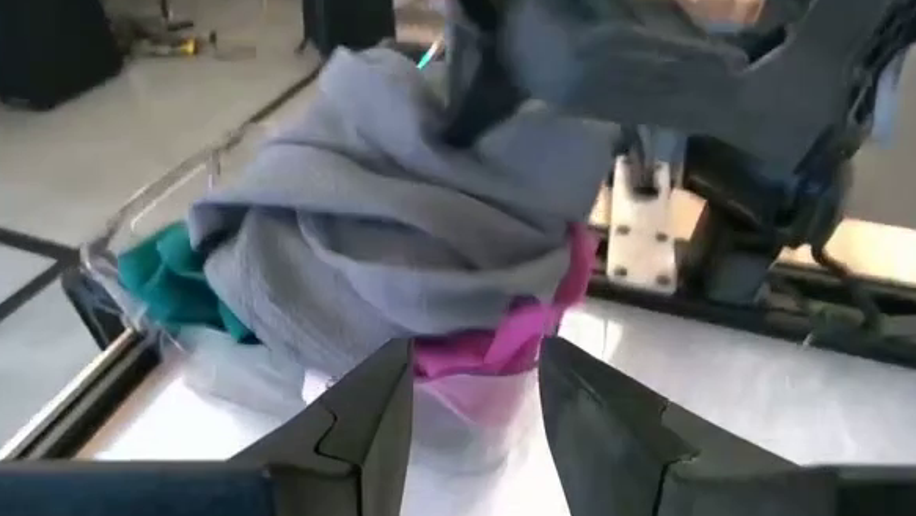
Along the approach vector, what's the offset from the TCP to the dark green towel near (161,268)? 136 mm.
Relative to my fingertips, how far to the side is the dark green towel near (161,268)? 145 mm to the left.
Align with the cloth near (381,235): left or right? Left.
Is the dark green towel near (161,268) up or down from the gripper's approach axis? Down.
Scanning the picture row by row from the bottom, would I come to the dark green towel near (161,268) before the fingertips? No.
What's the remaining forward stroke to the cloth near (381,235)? 96 mm.
